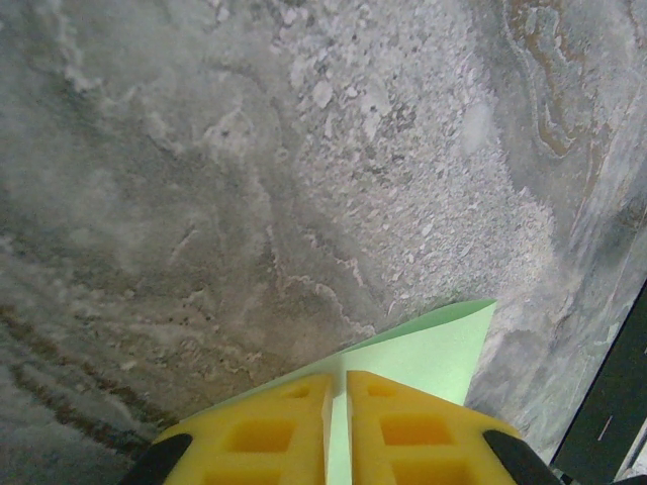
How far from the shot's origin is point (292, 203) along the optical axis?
2.68 inches

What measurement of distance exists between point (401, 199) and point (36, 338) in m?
0.068

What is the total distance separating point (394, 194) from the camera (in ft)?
0.277

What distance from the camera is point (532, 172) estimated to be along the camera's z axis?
0.403 feet

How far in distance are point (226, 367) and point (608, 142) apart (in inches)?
6.62

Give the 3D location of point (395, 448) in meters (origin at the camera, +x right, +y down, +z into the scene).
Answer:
(0.010, 0.031, 0.059)

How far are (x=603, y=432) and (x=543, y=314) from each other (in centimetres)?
22.4

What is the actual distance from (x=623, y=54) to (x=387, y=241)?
12.1 cm

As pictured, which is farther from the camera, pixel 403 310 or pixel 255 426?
pixel 403 310

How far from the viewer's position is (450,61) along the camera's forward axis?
0.081 meters

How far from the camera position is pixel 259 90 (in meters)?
0.057

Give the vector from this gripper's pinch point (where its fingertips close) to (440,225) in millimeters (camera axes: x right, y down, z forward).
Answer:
(27, -39, 7)

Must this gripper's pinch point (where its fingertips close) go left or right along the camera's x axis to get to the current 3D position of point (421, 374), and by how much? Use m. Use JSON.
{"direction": "right", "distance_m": 0.027}

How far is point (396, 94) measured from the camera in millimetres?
75

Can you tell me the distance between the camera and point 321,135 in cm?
6.7

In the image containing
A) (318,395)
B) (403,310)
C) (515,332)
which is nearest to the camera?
(318,395)

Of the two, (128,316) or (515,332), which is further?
(515,332)

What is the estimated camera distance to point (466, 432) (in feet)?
0.205

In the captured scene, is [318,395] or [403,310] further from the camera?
[403,310]

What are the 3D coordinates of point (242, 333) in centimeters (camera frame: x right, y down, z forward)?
(-1.5, 1.6, 7.1)

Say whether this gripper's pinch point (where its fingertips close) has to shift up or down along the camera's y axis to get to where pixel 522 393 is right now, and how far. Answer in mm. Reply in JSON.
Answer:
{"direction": "down", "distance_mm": 43}

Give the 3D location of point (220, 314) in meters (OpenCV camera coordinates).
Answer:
(-0.018, 0.012, 0.067)

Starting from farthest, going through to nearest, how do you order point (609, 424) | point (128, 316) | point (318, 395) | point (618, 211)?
1. point (609, 424)
2. point (618, 211)
3. point (318, 395)
4. point (128, 316)

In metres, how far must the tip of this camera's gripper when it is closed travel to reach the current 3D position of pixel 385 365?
0.018

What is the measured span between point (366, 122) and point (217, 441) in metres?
0.059

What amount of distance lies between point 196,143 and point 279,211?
0.059 ft

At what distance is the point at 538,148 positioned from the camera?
0.120 m
